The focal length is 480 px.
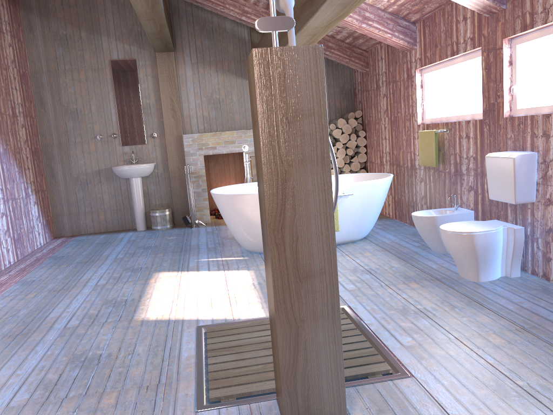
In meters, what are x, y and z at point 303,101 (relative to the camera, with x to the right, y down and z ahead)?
(0.10, -0.38, 1.74)

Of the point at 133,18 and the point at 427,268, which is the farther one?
the point at 133,18

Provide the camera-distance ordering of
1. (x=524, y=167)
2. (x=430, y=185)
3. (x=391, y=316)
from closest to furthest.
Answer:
1. (x=391, y=316)
2. (x=524, y=167)
3. (x=430, y=185)

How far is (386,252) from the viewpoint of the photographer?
4.54m

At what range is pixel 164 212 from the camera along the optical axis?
264 inches

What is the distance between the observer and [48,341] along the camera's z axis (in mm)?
3041

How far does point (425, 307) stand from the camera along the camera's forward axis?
10.1ft

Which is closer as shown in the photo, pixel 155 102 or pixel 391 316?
pixel 391 316

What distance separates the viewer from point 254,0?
19.9ft

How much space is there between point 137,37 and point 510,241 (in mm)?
5542

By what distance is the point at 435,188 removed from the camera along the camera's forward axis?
4949mm

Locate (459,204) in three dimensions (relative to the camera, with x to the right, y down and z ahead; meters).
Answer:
(1.65, -0.03, 4.32)

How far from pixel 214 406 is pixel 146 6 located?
3.73 meters

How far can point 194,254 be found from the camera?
511cm

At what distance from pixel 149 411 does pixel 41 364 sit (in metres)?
0.96

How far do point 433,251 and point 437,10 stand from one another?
2.27 meters

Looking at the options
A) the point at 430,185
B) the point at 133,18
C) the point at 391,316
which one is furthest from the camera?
the point at 133,18

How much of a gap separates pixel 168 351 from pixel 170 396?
51 centimetres

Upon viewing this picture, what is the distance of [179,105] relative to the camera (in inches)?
269

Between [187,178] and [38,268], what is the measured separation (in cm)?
244

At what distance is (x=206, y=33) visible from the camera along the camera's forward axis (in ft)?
22.5

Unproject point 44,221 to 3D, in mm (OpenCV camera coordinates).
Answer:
(-3169, 196, 6543)

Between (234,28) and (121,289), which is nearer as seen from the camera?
(121,289)
